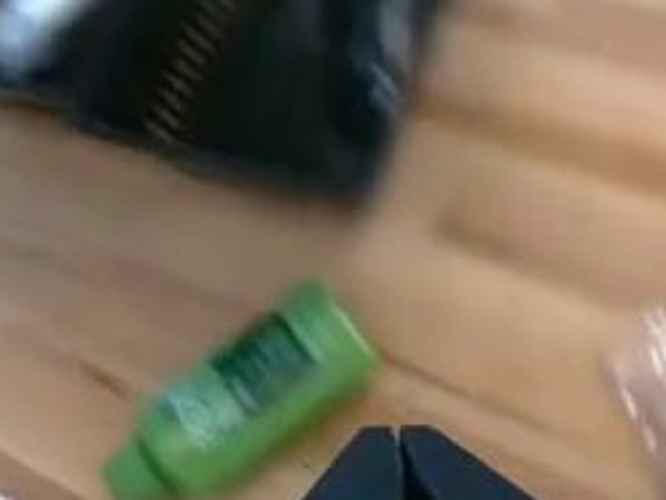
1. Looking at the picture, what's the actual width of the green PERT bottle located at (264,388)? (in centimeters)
around 3.5 cm
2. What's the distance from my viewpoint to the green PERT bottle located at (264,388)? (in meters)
around 0.282 m
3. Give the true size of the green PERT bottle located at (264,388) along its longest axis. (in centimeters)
around 9.7 cm
